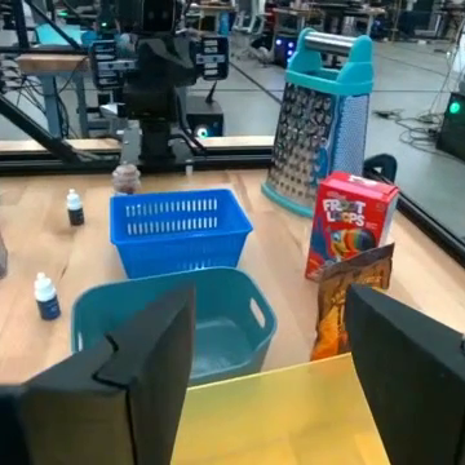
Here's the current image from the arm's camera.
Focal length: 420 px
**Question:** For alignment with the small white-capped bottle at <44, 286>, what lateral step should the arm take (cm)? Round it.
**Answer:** left: 19 cm

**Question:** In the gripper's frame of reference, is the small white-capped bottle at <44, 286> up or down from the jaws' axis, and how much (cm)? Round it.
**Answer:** down: 13 cm

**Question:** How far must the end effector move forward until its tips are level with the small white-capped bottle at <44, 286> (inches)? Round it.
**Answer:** 10 in

